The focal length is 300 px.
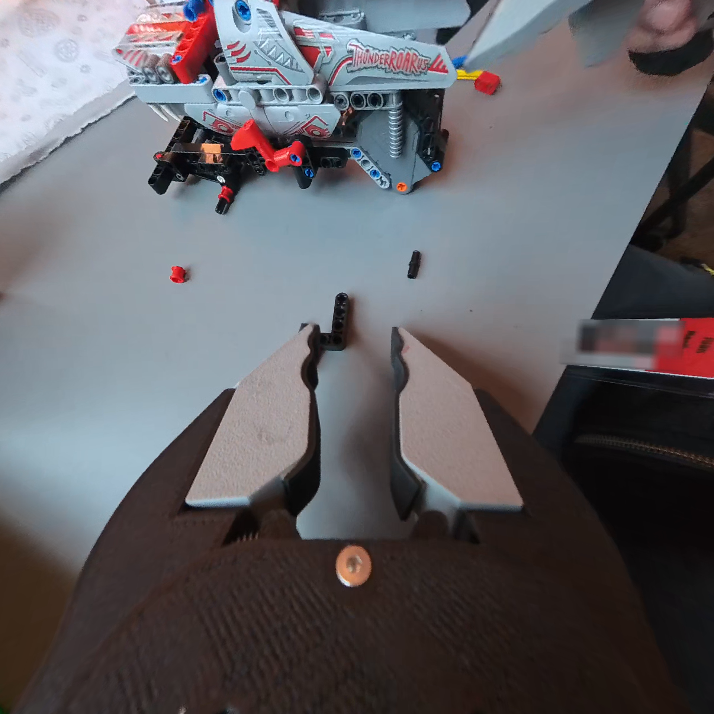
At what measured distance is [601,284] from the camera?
0.527ft

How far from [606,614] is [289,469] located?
6.1 cm

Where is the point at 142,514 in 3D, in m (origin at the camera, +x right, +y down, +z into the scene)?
(-0.043, 0.032, 0.061)

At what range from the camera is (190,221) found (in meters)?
0.201

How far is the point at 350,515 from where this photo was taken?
0.457 feet

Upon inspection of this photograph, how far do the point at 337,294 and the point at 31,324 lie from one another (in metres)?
0.194

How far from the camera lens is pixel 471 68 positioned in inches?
5.17

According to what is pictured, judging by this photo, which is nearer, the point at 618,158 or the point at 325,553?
the point at 325,553

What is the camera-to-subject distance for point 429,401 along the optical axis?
0.089 metres

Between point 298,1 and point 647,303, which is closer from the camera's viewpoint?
point 298,1

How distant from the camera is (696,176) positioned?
0.618 metres

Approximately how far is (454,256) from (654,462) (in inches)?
6.23

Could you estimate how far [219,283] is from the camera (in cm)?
18.4

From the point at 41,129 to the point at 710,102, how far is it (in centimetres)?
153.9

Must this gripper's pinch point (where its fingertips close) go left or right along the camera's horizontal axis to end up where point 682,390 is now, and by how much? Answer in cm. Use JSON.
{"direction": "right", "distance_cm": 19.0}

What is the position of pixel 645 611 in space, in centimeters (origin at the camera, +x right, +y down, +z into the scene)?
(11.9, 10.5, 12.4)

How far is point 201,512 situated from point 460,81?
297 mm

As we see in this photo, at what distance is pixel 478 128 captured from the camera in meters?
0.201

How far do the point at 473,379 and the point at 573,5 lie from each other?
0.150m

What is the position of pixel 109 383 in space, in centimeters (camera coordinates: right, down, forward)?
(-14.1, 1.5, 17.1)

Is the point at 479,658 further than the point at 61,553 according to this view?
No

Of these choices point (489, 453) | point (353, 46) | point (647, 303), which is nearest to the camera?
point (489, 453)

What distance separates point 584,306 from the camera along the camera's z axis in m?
0.158

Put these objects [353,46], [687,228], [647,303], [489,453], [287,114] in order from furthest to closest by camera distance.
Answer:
1. [687,228]
2. [647,303]
3. [287,114]
4. [353,46]
5. [489,453]

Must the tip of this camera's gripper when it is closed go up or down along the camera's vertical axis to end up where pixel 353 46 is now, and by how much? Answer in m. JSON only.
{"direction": "up", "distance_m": 0.109}

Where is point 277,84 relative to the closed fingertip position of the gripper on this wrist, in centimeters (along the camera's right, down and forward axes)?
(-3.4, -10.2, -2.4)

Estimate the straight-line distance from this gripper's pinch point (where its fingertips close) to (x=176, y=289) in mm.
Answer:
120
